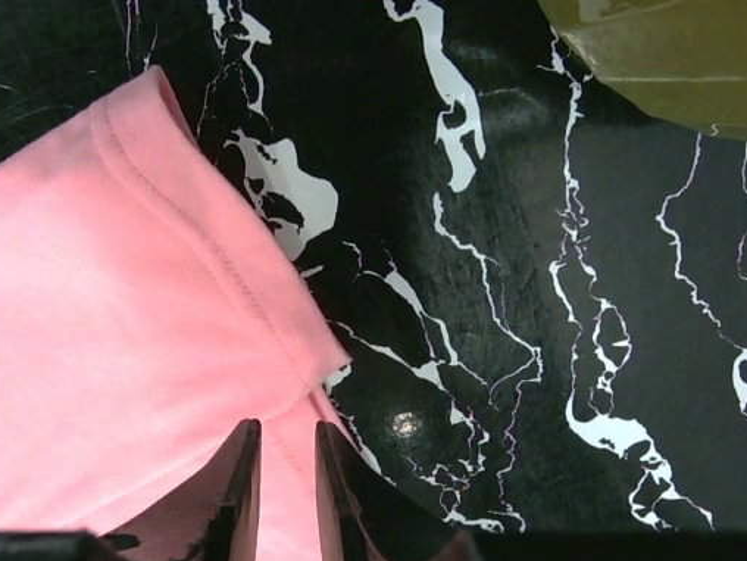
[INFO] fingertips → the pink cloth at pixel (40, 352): 10 centimeters
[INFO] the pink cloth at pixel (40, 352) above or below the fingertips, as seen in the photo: above
